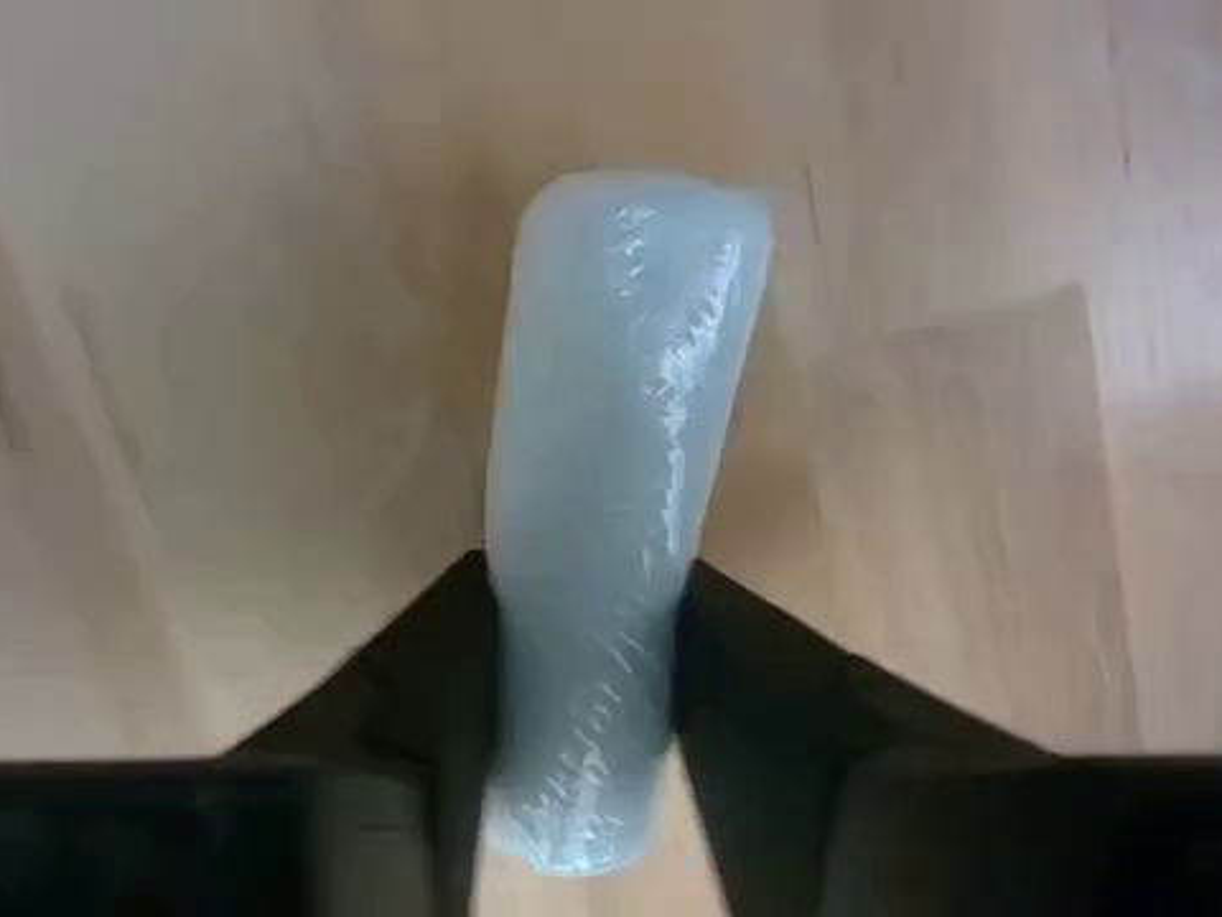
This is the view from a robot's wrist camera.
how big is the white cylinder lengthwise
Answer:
I'd guess 7.9 centimetres.
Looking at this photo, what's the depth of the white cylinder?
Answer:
That's 8.6 centimetres.
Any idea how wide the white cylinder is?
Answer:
Just about 2.4 centimetres.
